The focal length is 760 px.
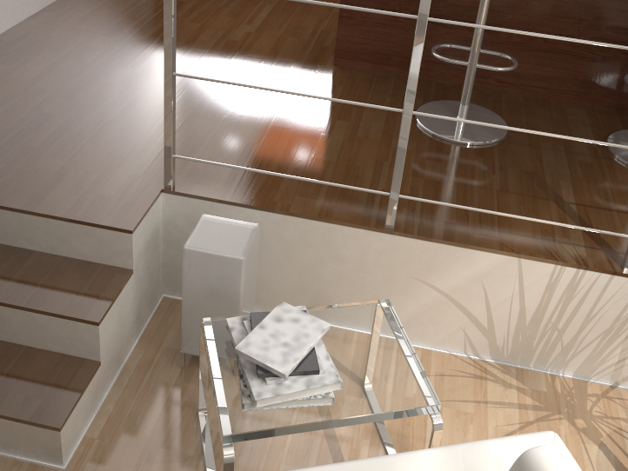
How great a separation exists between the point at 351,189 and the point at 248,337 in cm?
86

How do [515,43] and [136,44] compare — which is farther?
[136,44]

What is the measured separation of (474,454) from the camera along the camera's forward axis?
165 cm

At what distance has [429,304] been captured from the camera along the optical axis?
8.63 feet

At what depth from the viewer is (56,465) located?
222cm

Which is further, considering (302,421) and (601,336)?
(601,336)

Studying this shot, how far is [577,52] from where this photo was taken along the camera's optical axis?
3311 millimetres

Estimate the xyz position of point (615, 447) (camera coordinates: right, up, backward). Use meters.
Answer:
(0.92, -0.64, -2.46)

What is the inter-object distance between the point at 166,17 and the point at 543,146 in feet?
5.38

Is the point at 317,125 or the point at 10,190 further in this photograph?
the point at 317,125

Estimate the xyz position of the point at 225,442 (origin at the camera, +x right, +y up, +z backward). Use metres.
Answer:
(-0.21, -0.47, -1.87)

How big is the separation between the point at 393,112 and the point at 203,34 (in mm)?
1163

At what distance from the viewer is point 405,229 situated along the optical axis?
8.22ft

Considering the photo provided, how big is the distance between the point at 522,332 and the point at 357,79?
1.42 m

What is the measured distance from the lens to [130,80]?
3.24 m

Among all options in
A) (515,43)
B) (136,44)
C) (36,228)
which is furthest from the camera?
(136,44)

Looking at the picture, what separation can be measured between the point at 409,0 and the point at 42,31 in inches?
69.9

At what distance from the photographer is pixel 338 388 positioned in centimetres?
196

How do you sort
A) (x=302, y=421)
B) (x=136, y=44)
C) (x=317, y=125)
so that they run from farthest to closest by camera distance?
(x=136, y=44)
(x=317, y=125)
(x=302, y=421)

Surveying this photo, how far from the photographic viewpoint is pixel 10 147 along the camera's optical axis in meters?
2.70

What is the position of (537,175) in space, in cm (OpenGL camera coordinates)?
(84, 23, -288)

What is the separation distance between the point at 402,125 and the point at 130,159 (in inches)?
40.1

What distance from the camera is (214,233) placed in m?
2.35
